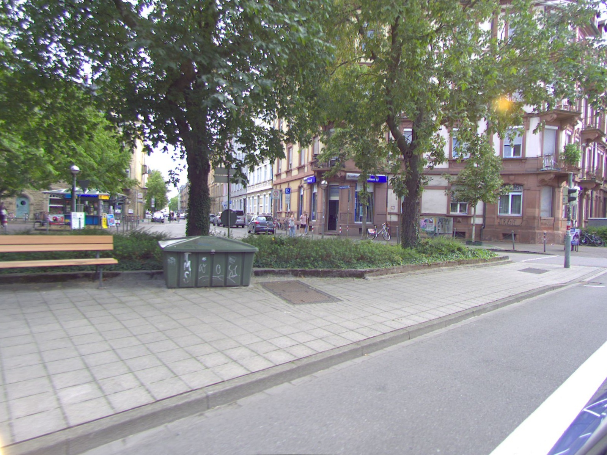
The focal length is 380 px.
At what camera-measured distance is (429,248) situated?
11857 mm

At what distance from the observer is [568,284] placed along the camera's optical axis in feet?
32.7

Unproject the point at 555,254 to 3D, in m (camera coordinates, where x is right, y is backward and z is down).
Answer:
(12.08, -18.43, 1.24)

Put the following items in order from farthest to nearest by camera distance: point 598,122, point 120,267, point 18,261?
point 598,122
point 120,267
point 18,261

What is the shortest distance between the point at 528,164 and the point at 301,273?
75.0 ft

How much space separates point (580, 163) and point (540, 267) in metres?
20.9

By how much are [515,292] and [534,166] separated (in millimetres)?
20401

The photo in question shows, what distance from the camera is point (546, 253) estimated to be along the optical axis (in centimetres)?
1850

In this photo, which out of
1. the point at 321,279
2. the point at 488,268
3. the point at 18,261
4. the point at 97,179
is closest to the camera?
the point at 18,261

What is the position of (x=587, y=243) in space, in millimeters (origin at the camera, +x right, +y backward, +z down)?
(18595, -25268, 995)

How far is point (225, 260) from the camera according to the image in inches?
270

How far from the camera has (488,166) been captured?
21377 millimetres

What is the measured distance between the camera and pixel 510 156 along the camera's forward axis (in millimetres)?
25204

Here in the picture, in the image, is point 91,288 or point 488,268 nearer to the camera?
point 91,288

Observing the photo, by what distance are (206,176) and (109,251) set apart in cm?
452

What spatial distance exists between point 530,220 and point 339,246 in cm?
2081

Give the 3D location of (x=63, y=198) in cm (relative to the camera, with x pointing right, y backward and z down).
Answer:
(-2038, -3136, -235)

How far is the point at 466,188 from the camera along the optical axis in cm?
2248

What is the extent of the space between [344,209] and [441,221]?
6771 millimetres

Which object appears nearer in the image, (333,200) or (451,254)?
(451,254)

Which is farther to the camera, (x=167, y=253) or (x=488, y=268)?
(x=488, y=268)

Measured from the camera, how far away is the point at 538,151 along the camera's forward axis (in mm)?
24764

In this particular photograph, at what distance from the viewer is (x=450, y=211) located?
26981 mm
